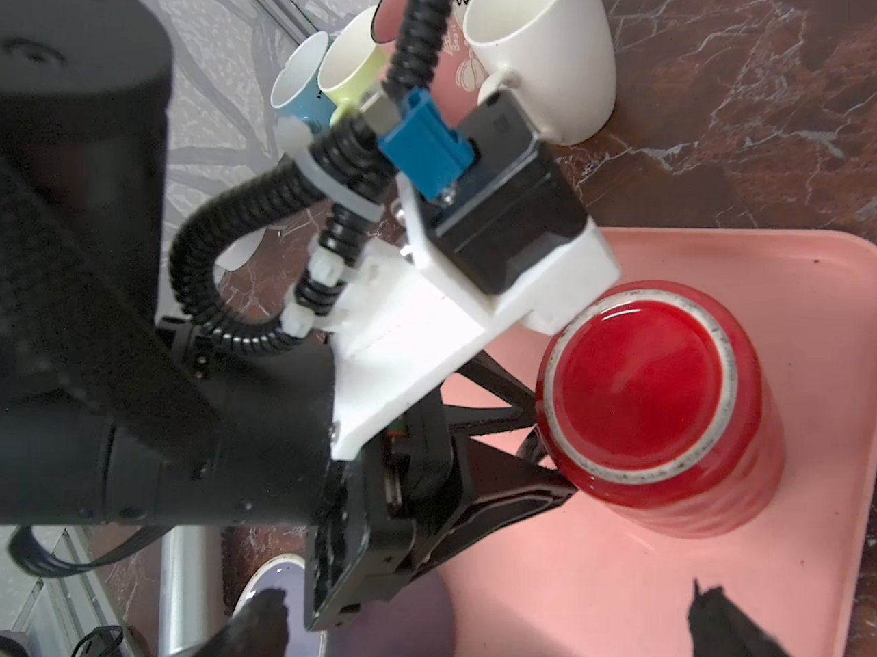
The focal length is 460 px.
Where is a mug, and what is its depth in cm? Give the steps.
Pixel: (661, 403)
Opposite edges: (575, 485), (754, 348)
Size in the image = sqrt((754 - 575)^2 + (485 - 348)^2) = 225 px
Actual size: about 7.4 cm
Depth = focal length * actual size / size in the image = 460 * 7.4 / 225 = 15.1 cm
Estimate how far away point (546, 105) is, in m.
0.311
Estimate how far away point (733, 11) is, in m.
0.316
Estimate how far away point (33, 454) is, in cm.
10.8
